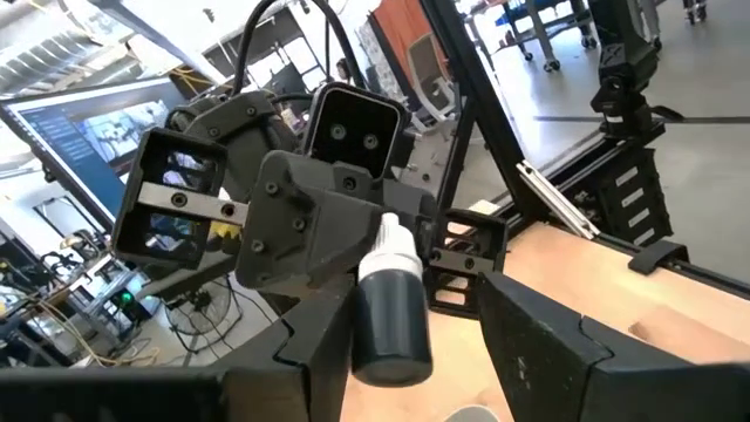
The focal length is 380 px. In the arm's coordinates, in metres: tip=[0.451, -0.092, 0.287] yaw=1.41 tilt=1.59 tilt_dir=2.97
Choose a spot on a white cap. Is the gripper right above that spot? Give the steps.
White cap: pixel (391, 256)
Spot straight below the gripper: (413, 281)
Gap right in the picture ≈ 0.000 m
Gap up in the picture ≈ -0.009 m, after correcting for the viewing angle (in raw pixels, the point is above the landing spot)
Picture right, in the arm's axes = (cos(yaw), sin(yaw)) = (cos(1.41), sin(1.41)) = (0.160, 0.987)
Picture up, in the arm's axes = (-sin(yaw), cos(yaw)) = (-0.987, 0.160)
Move = gap right × picture right + gap up × picture up = 0.000 × (0.160, 0.987) + (-0.009) × (-0.987, 0.160) = (0.009, -0.001) m
New position = tip + move = (0.451, -0.092) + (0.009, -0.001) = (0.460, -0.093) m
Distance to move = √(0.009² + (-0.001)²) = 0.009 m
Lined up (within 0.02 m)? 0.009 < 0.02, so yes
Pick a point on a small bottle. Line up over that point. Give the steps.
Small bottle: pixel (391, 353)
Spot straight below the gripper: (413, 281)
Gap right in the picture ≈ -0.007 m
Gap up in the picture ≈ -0.030 m
Picture right, in the arm's axes = (cos(yaw), sin(yaw)) = (cos(1.41), sin(1.41)) = (0.160, 0.987)
Picture up, in the arm's axes = (-sin(yaw), cos(yaw)) = (-0.987, 0.160)
Move = gap right × picture right + gap up × picture up = -0.007 × (0.160, 0.987) + (-0.030) × (-0.987, 0.160) = (0.028, -0.012) m
New position = tip + move = (0.451, -0.092) + (0.028, -0.012) = (0.479, -0.104) m
Distance to move = √(0.028² + (-0.012)²) = 0.030 m
Lined up to begin with (within 0.02 m)? 0.030 ≥ 0.02, so no
